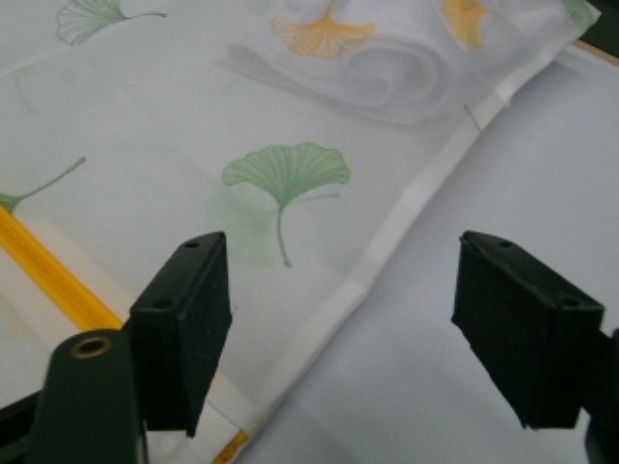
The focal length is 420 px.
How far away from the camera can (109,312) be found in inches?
5.91

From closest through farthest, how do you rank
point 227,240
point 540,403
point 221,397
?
point 540,403 → point 221,397 → point 227,240

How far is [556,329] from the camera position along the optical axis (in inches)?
2.73

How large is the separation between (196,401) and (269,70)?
20.6 centimetres

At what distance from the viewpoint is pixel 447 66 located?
235 mm

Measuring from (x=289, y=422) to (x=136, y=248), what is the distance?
0.291 ft

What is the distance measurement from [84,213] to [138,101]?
0.075 m

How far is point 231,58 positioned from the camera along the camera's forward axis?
0.824 feet

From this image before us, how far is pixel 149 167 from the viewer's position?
19.2 cm

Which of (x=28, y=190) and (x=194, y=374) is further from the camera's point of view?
(x=28, y=190)

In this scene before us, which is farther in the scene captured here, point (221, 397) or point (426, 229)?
point (426, 229)

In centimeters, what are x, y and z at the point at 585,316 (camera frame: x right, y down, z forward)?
(4.5, 1.4, 6.8)

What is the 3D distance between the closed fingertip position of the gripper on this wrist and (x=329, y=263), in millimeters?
59

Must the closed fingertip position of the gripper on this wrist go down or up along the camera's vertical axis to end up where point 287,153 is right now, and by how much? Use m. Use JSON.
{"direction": "up", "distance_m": 0.043}

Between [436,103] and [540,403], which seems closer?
[540,403]

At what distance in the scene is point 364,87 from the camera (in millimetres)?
234

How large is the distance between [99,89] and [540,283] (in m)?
0.224

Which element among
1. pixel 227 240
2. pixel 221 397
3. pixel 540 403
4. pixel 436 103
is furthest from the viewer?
pixel 436 103

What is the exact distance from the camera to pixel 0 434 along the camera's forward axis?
60 millimetres

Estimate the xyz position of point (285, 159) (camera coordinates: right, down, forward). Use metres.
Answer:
(-0.011, -0.034, 0.197)

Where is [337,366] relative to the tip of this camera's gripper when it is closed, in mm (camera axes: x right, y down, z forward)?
(2, 43, 43)

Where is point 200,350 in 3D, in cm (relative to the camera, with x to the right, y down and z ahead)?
(-2.0, 2.2, 7.9)

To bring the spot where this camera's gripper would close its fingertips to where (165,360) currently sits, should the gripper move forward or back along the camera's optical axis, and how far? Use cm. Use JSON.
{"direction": "back", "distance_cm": 4.3}

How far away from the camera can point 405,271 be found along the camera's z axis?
18.6 centimetres

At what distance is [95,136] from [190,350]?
0.164 m

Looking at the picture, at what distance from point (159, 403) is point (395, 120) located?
0.645 feet

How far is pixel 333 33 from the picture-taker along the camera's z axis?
0.783 ft
